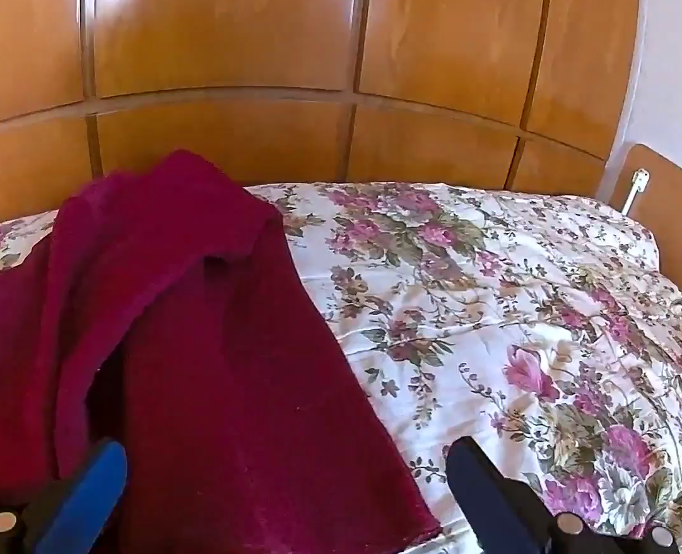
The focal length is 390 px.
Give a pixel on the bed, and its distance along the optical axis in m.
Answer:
(505,322), 0.368 m

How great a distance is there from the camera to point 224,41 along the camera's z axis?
46.2 cm

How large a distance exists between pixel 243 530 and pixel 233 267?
243mm

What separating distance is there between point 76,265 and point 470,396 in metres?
0.297

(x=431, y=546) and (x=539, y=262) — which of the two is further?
(x=539, y=262)

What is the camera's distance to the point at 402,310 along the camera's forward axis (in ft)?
1.145

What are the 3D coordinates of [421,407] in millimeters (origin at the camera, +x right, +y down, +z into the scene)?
(58, 89, 257)

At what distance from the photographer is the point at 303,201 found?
0.500 metres

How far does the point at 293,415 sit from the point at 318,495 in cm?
5.5

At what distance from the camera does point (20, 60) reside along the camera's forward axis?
0.344 m

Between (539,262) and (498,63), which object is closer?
(539,262)

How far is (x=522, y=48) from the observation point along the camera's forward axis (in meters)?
0.608

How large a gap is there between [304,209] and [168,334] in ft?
1.073

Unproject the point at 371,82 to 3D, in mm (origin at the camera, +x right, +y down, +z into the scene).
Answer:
(58, -315, 573)

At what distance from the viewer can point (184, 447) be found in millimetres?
134

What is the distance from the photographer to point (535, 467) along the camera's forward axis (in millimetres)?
226

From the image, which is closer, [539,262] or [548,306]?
[548,306]

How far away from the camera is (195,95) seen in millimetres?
492
